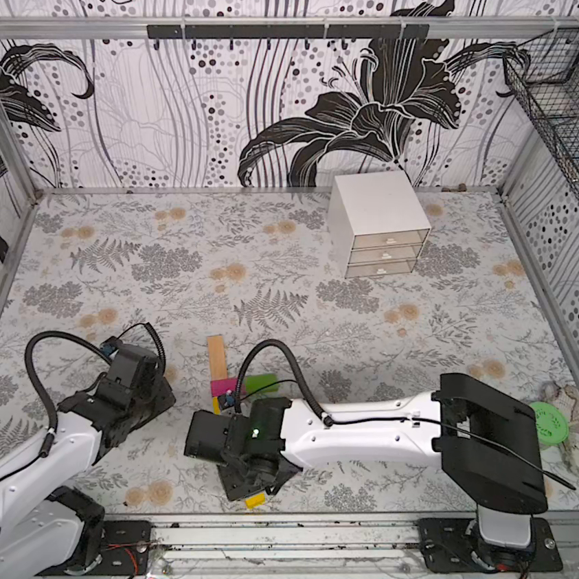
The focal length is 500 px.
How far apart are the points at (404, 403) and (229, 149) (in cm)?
81.3
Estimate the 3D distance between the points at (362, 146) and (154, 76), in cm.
49.7
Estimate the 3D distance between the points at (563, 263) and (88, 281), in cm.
101.7
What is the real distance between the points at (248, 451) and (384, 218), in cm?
56.6
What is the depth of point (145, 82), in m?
1.053
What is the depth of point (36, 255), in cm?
111.8
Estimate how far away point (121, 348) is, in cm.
69.6
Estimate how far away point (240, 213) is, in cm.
119.9
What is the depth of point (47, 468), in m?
0.525
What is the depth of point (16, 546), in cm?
53.5
